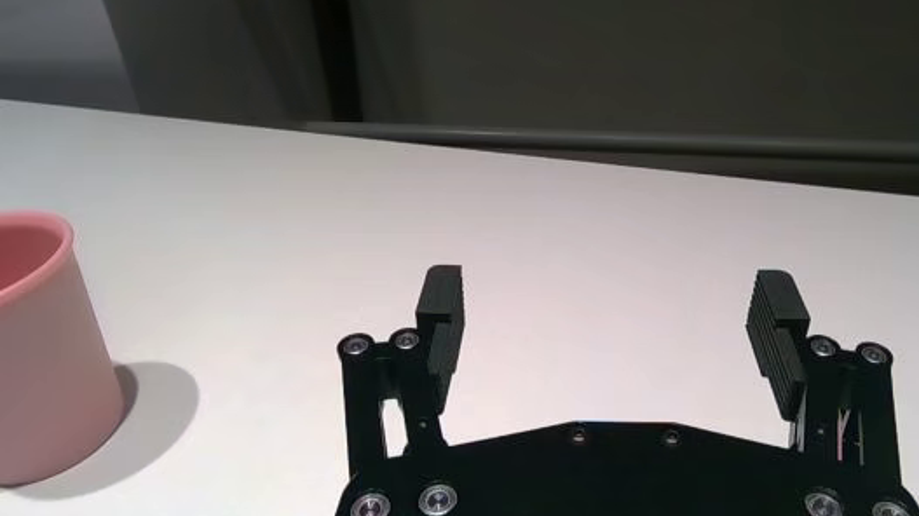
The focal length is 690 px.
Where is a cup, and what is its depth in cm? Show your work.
Location: (60, 387)
Opposite edges: (61, 218), (61, 469)
Apparent size = 469 - 218 = 251 px
Actual size ≈ 9.4 cm
Depth = focal length · actual size / apparent size = 690 · 9.4 / 251 = 25.8 cm
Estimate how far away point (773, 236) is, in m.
0.40
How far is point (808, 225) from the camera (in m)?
0.40
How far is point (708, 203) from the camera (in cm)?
42.5
